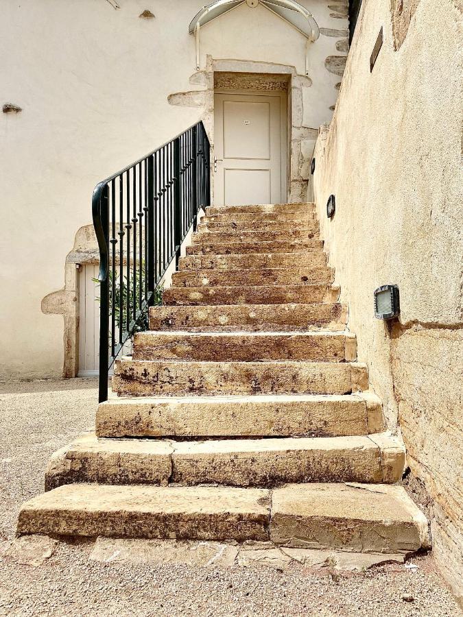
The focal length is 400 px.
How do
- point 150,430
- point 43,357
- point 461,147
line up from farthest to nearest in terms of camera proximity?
point 43,357
point 150,430
point 461,147

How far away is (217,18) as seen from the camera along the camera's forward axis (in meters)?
5.21

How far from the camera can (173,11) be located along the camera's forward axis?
17.1ft

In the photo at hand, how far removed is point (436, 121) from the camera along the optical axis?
3.70ft

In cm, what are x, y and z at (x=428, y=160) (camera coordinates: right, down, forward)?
(58, -44, 118)

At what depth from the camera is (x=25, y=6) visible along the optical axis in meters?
5.09

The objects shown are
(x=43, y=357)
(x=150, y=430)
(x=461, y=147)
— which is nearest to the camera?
(x=461, y=147)

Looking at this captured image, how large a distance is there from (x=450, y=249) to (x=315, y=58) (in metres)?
5.35

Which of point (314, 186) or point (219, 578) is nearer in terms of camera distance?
point (219, 578)

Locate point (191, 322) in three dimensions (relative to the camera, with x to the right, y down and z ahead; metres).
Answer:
(-0.24, 0.08, 2.39)

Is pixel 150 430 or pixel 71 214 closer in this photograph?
pixel 150 430

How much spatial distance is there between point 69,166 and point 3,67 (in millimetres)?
1471

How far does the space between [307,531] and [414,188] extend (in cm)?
112

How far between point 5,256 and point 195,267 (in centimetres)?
325

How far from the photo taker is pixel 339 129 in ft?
8.45

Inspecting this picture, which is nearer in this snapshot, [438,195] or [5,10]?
[438,195]

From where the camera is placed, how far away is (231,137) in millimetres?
5660

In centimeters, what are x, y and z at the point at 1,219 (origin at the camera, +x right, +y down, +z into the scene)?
(-287, -111, 501)

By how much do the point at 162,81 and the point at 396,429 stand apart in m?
5.24

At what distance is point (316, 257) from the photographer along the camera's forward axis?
297 cm

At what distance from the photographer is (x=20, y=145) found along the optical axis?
505 centimetres

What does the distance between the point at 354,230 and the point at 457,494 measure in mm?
1364

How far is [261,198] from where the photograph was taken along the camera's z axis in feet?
18.8
